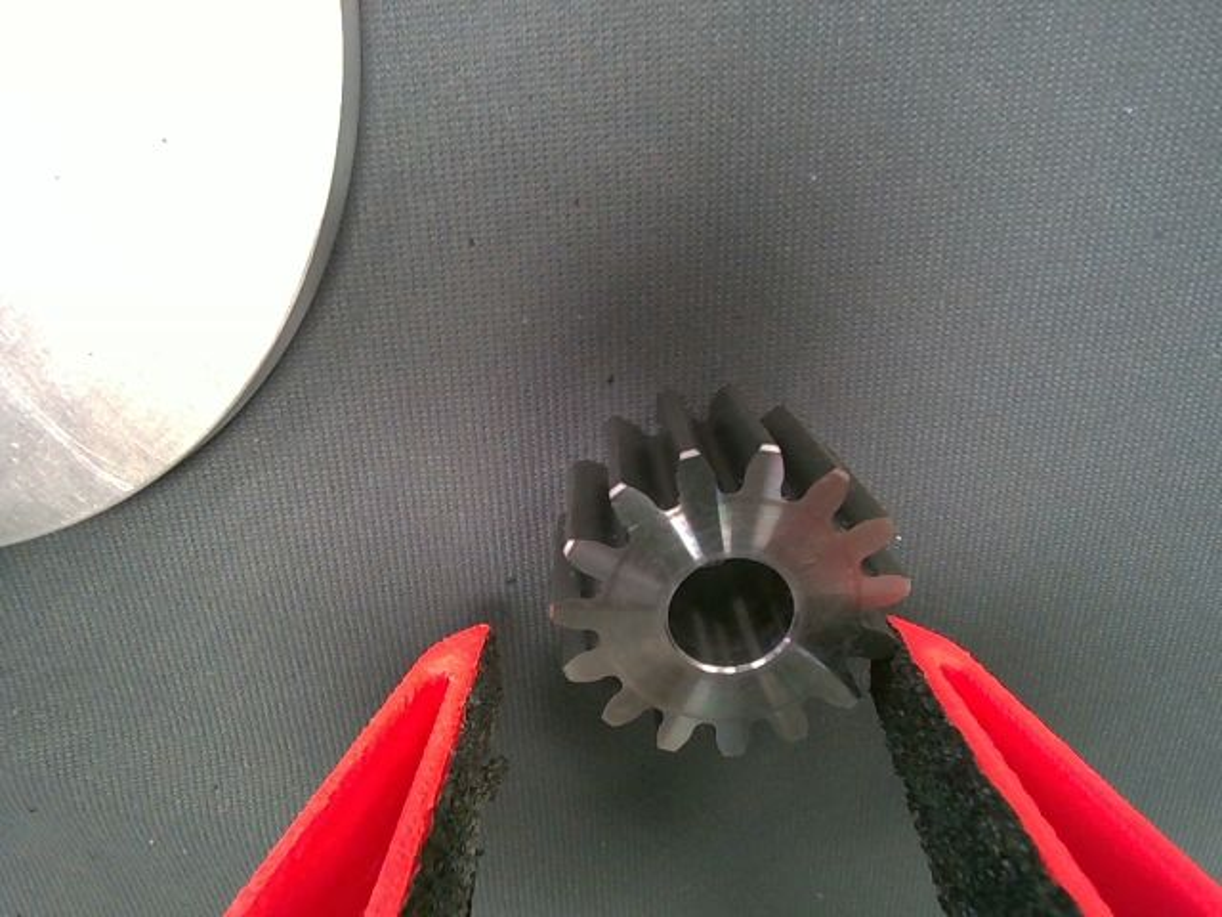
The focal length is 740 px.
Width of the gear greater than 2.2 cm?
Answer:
yep
